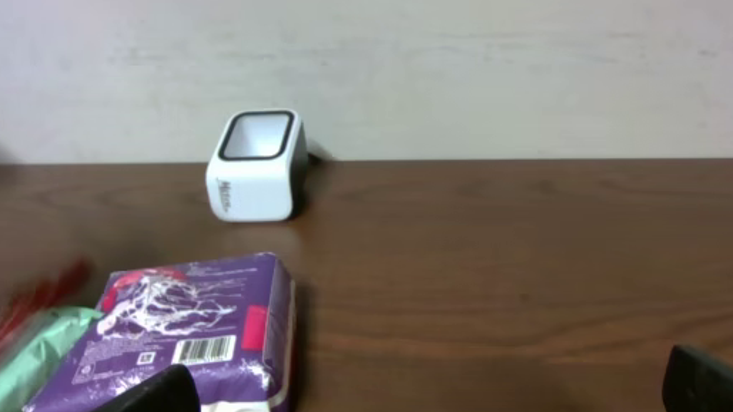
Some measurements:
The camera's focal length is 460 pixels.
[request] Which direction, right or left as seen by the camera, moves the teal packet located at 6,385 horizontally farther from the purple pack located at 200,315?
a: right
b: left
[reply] b
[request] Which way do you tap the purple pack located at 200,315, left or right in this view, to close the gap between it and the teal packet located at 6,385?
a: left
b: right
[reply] a
